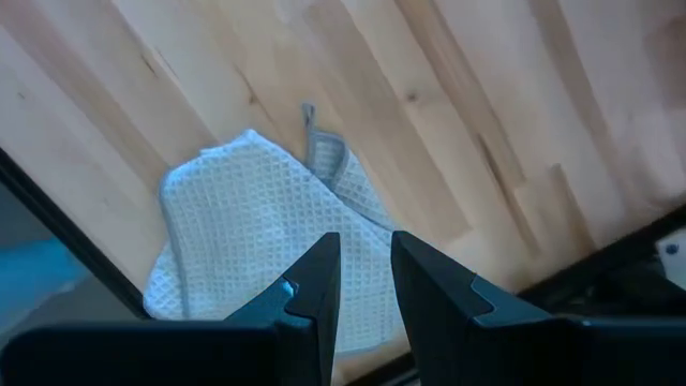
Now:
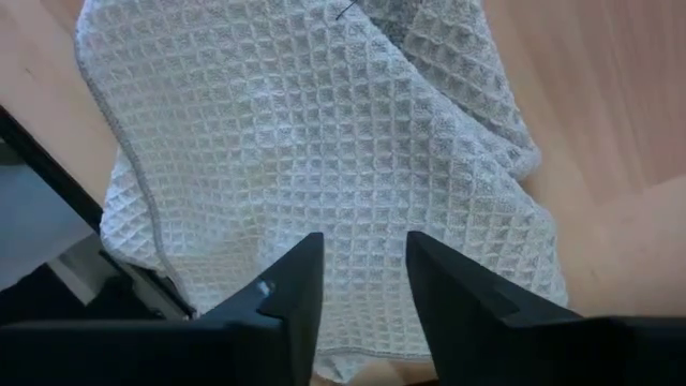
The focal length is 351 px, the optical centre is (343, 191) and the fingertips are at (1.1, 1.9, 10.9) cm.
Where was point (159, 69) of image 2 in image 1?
[214, 205]
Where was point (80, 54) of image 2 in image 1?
[165, 197]
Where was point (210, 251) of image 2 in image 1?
[225, 305]
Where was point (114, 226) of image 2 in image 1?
[156, 296]
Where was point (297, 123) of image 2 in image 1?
[284, 227]
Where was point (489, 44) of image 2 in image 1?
[371, 190]
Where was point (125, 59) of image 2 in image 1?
[194, 200]
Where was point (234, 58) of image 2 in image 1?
[255, 198]
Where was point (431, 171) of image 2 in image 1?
[352, 246]
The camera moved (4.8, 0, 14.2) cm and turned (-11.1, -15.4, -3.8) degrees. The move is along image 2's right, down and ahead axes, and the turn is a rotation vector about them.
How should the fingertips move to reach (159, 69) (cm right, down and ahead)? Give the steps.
In image 1: (214, 205)
Lens distortion: small
Without the rotation = (214, 205) rotated by (11.1, 15.4, 3.8) degrees = (315, 132)
Parallax in x = 315 − 159 = 156 px
Pixels from centre = 315 − 343 = -28 px
Depth = (focal length × move right − pixels from centre × move ahead) / parallax = (351 × 4.8 − (-28) × 14.2) / 156 = (1684.8 − (-397.6)) / 156 = 2082.4 / 156 = 13.3 cm
Right of the camera = (x − centre x) × depth / focal length = (159 − 343) × 13.3 / 351 = -7.0 cm
Down from the camera = (y − centre y) × depth / focal length = (69 − 191) × 13.3 / 351 = -4.6 cm
From the fingertips = (right, down, depth) − fingertips = (-7.0, -4.6, 13.3) − (1.1, 1.9, 10.9) = (-8.1, -6.5, 2.4) cm
Would the fingertips close on that exact spot? no
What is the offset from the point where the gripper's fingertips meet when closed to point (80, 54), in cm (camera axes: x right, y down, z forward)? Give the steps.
In image 1: (165, 197)
Lens distortion: small
Without the rotation = (165, 197) rotated by (11.1, 15.4, 3.8) degrees = (272, 123)
Parallax in x = 272 − 80 = 192 px
Pixels from centre = 272 − 343 = -71 px
Depth = (focal length × move right − pixels from centre × move ahead) / parallax = (351 × 4.8 − (-71) × 14.2) / 192 = (1684.8 − (-1008.2)) / 192 = 2693 / 192 = 14.0 cm
Right of the camera ≈ -10.6 cm
Down from the camera ≈ -5.6 cm
From the fingertips = (right, down, depth) − fingertips = (-10.6, -5.6, 14.0) − (1.1, 1.9, 10.9) = (-11.7, -7.5, 3.1) cm
Would the fingertips close on that exact spot? no
